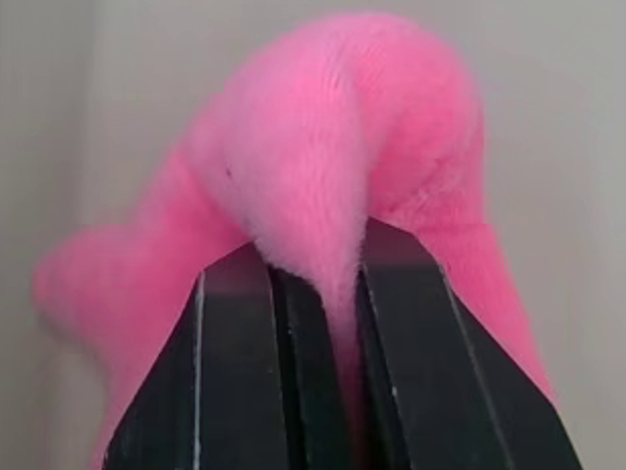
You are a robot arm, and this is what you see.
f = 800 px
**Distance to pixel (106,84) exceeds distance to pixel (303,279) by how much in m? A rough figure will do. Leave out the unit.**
0.08

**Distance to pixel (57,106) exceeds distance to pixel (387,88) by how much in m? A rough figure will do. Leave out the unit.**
0.06

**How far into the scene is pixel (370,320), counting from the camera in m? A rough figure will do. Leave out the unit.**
0.07

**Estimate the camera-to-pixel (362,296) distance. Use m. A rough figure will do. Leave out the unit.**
0.07

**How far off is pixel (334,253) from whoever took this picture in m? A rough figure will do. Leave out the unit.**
0.07

